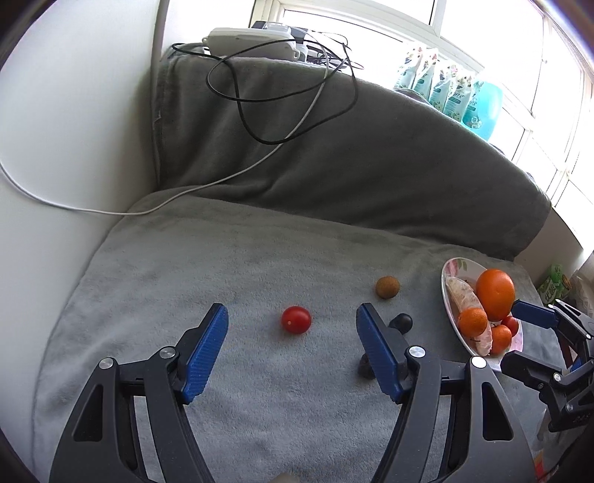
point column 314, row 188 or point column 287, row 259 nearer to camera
point column 287, row 259
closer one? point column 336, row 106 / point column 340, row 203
point column 336, row 106
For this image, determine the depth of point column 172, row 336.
roughly 6.3 in
